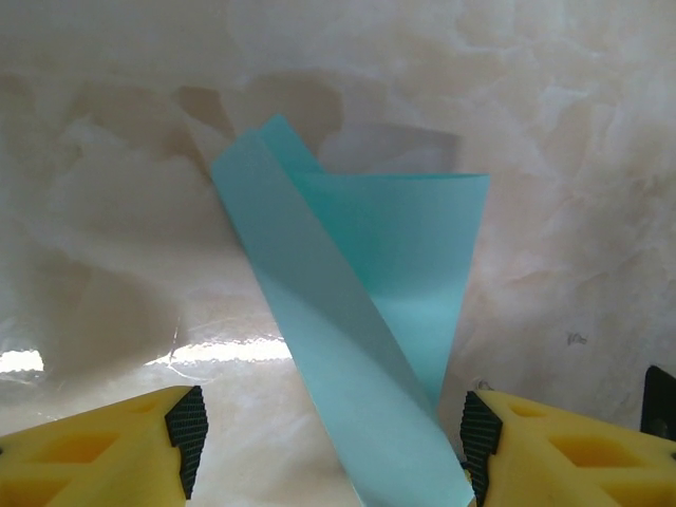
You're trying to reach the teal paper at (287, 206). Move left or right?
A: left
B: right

A

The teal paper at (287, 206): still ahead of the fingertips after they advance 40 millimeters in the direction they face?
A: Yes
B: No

B

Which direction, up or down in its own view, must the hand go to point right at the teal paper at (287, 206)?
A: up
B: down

A

